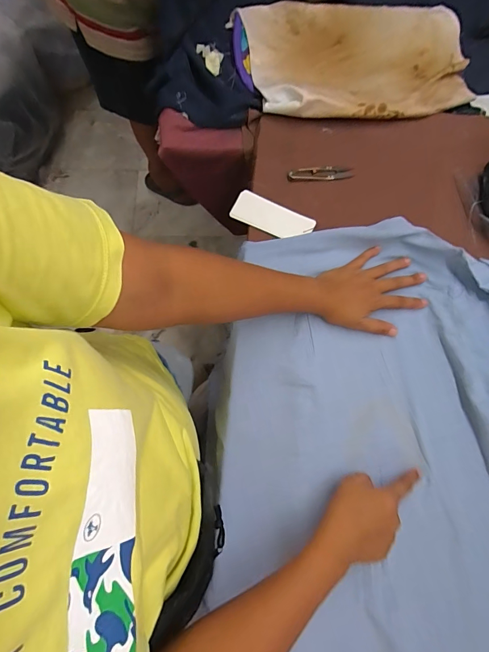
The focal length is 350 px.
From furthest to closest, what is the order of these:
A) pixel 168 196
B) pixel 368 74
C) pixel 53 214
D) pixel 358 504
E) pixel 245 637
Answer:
pixel 168 196 > pixel 368 74 > pixel 358 504 > pixel 245 637 > pixel 53 214

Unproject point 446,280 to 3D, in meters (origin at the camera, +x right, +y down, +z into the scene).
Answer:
(0.287, -0.064, 0.497)

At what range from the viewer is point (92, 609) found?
7.42 inches

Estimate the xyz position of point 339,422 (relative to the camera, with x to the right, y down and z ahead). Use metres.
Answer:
(0.122, 0.124, 0.454)

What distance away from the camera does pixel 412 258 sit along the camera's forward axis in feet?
1.652

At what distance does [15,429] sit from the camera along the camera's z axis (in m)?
0.152

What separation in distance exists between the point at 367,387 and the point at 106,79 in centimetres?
116.7

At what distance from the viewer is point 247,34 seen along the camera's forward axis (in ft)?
1.991

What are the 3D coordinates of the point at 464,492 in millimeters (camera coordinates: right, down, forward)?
(274, 207, 437)

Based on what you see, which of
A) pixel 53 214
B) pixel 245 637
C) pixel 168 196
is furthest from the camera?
pixel 168 196

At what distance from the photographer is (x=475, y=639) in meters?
0.404

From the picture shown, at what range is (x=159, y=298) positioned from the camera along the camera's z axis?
29.7 centimetres

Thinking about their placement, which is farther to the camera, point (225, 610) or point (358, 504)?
point (358, 504)

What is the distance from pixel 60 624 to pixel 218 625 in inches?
7.84

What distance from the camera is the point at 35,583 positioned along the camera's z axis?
163 mm

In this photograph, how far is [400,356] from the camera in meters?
0.473

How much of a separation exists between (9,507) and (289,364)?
1.163 ft

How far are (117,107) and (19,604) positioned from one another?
1.362m

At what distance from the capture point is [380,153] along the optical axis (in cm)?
53.9

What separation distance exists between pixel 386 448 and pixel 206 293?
0.306 m

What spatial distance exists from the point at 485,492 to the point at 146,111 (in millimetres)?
1279

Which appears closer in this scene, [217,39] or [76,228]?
[76,228]

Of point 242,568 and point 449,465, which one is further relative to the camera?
point 449,465
